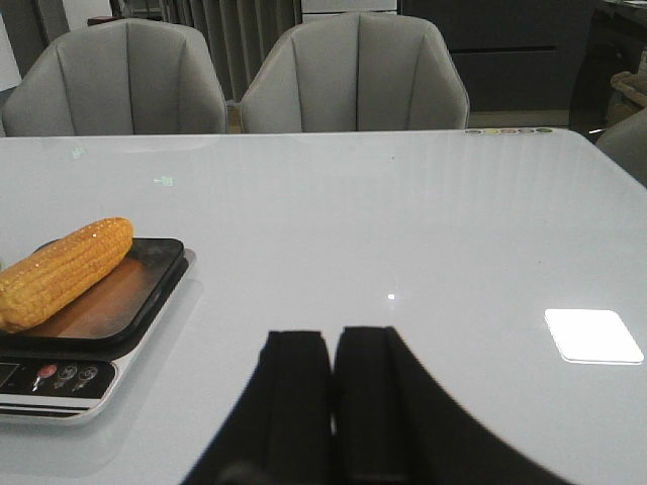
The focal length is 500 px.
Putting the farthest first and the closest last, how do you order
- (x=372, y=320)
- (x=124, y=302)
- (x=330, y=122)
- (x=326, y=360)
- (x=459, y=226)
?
(x=330, y=122), (x=459, y=226), (x=372, y=320), (x=124, y=302), (x=326, y=360)

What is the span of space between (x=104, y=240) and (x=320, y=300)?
18.3 centimetres

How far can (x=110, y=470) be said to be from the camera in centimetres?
29.5

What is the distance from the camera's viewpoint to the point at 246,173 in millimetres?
714

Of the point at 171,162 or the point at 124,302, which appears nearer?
the point at 124,302

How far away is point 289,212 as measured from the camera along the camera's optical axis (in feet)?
1.941

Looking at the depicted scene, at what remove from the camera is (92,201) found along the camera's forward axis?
65.3 cm

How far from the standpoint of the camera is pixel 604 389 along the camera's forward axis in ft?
1.090

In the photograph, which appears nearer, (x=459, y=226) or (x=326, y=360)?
(x=326, y=360)

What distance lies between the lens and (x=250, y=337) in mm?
393

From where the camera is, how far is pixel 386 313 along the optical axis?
1.357 feet

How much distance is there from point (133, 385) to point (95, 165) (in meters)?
0.521

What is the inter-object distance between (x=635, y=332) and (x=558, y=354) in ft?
0.225

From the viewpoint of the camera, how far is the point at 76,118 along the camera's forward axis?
1.158m

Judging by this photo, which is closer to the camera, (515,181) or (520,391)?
(520,391)

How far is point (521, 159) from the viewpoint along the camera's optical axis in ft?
2.314

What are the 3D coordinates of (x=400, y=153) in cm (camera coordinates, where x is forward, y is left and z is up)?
(75.7, -12.2, 11.8)

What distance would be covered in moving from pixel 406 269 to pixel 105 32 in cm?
101.8

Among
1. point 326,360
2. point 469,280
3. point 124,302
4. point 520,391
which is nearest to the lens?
point 326,360

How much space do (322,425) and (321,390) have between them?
0.037 feet

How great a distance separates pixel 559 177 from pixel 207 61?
2.581 feet

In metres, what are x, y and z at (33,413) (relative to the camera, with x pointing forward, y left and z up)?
(0.304, 0.174, -0.111)

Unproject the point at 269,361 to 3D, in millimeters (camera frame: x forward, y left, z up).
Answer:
(109, 11, -28)
